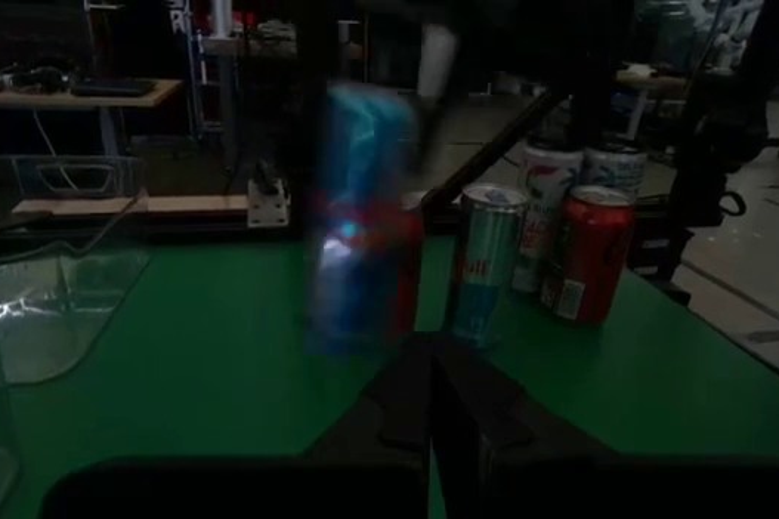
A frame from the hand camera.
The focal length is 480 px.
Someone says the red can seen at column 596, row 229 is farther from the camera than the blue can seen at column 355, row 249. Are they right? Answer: yes
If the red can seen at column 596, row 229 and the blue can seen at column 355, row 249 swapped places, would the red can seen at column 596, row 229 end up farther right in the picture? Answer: no
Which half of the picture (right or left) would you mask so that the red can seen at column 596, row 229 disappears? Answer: right
